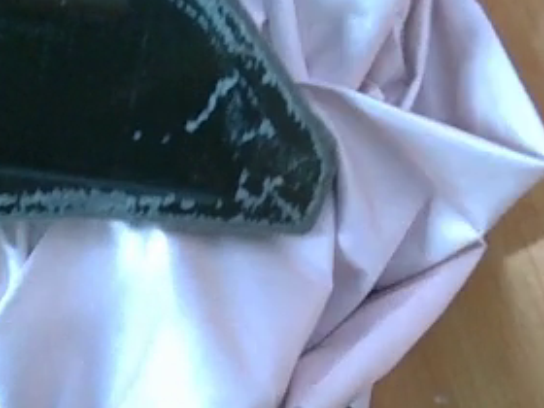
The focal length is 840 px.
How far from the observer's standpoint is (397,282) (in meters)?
0.117

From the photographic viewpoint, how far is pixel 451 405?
0.435 feet

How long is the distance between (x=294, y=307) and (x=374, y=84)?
3.4 cm

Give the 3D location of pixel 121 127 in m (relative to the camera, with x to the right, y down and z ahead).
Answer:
(-0.016, -0.008, 0.088)

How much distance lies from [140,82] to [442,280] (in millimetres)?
52

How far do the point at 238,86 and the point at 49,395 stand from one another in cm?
4.4

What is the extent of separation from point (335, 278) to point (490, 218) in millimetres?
23

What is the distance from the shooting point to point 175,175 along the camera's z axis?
0.304ft

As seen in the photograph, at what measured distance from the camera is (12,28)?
0.079m

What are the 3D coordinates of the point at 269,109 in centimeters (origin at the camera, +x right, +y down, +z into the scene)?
(-0.1, -1.0, 9.4)

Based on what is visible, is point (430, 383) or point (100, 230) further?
point (430, 383)

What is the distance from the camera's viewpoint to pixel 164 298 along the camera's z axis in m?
0.099

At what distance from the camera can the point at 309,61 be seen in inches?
4.38

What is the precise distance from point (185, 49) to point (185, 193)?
16 millimetres

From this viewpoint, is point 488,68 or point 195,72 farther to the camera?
point 488,68

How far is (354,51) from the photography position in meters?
0.111

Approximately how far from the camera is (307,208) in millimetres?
102

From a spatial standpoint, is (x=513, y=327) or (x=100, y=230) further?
(x=513, y=327)

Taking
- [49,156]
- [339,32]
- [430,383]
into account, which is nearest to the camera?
[49,156]

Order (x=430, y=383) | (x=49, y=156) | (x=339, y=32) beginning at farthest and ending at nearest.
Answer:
(x=430, y=383), (x=339, y=32), (x=49, y=156)

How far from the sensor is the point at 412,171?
11.3 cm

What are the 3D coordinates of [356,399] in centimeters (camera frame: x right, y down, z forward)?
(1.1, 2.6, 11.2)

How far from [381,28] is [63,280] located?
0.171 feet
